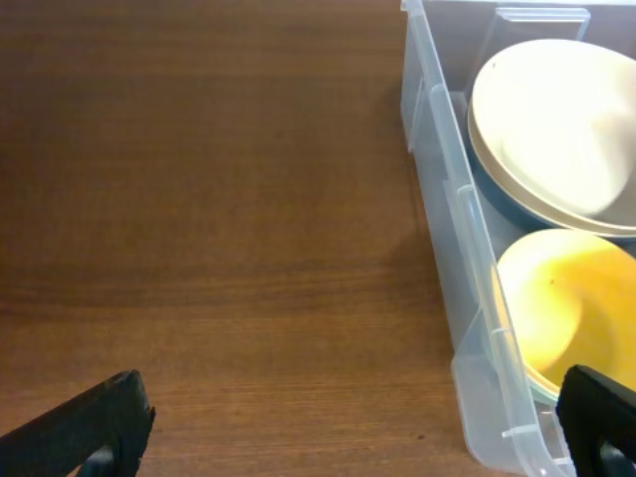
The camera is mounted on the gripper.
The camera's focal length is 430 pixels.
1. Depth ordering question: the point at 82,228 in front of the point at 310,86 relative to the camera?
yes
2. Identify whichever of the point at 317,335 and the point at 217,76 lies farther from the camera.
The point at 217,76 is further away.
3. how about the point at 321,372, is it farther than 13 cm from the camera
yes
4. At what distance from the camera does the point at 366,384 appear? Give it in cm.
Close to 31.0 cm.
